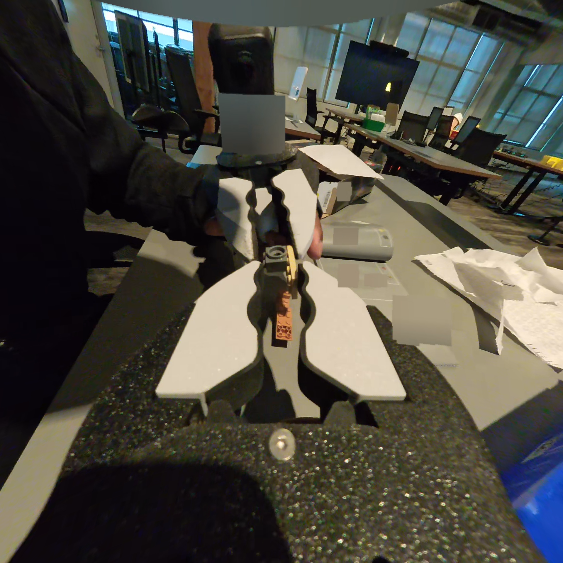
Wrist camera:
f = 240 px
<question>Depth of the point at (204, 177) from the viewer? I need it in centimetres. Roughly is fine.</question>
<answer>20</answer>
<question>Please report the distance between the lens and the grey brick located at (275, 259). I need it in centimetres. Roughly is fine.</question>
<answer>14</answer>
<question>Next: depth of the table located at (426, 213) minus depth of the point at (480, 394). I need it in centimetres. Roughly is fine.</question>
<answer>41</answer>
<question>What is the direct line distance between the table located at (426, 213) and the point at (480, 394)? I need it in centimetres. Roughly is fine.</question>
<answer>54</answer>
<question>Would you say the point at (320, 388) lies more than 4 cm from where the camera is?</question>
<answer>Yes</answer>
